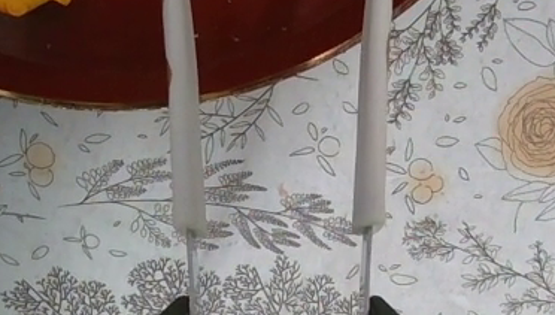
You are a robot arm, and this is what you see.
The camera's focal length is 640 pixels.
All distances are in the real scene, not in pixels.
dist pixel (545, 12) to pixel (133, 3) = 14.8 centimetres.
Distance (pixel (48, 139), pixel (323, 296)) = 12.0 centimetres.
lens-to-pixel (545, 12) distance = 23.9 centimetres.
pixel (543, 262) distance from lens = 25.7 centimetres.
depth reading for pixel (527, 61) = 24.2 centimetres.
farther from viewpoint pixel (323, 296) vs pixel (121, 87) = Pixel (323, 296).
